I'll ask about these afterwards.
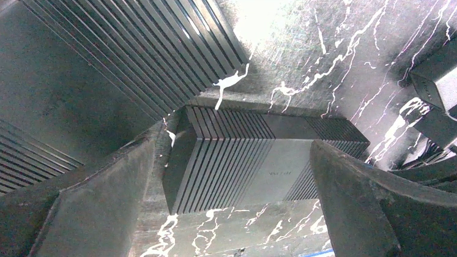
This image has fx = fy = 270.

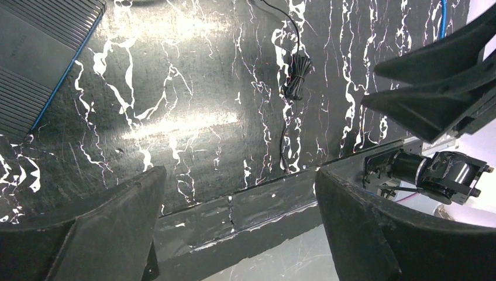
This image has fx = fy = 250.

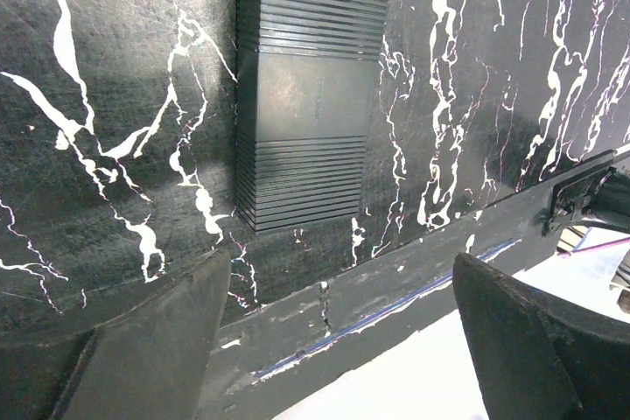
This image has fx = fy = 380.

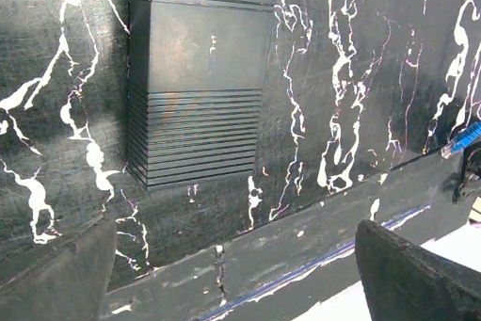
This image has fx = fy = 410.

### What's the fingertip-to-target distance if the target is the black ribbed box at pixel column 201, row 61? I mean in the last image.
0.085 meters

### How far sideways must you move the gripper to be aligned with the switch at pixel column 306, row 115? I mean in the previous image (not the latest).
0.017 meters to the left

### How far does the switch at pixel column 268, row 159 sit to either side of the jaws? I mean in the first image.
0.023 meters to the right

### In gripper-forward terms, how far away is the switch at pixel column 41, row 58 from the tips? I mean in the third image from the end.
0.102 meters

